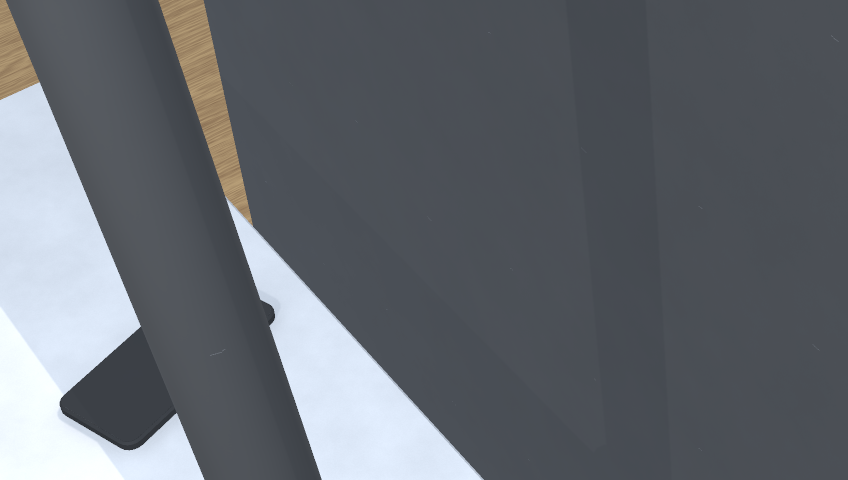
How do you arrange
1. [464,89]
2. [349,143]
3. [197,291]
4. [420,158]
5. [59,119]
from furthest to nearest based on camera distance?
1. [349,143]
2. [420,158]
3. [464,89]
4. [197,291]
5. [59,119]

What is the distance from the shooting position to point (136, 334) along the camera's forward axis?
131.6cm

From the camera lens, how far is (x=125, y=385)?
4.207 feet

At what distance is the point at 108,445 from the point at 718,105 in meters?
0.50

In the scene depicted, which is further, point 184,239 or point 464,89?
point 464,89

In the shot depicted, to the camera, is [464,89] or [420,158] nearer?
[464,89]

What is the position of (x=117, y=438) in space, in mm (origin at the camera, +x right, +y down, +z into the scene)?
(-200, 129, 1249)

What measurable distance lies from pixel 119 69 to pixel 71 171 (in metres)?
0.88

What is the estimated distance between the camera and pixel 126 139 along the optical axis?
62.1 centimetres

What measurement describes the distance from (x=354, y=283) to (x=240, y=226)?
0.22 metres

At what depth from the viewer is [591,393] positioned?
50.04 inches

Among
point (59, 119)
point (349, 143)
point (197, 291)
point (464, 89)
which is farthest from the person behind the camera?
point (349, 143)

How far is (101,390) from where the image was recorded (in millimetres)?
1281

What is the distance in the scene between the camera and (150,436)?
125.5 cm

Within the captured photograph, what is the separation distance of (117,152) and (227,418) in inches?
5.57

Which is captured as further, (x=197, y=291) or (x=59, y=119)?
(x=197, y=291)

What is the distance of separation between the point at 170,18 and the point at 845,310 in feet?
7.09

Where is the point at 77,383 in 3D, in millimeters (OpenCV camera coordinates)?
(-233, 97, 1288)

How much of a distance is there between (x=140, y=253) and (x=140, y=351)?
655mm

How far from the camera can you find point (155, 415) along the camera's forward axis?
1260mm

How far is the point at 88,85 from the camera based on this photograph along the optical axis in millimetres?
603

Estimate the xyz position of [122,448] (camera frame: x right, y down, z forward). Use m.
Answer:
(-0.197, 0.136, 1.250)

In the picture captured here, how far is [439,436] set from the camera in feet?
4.05
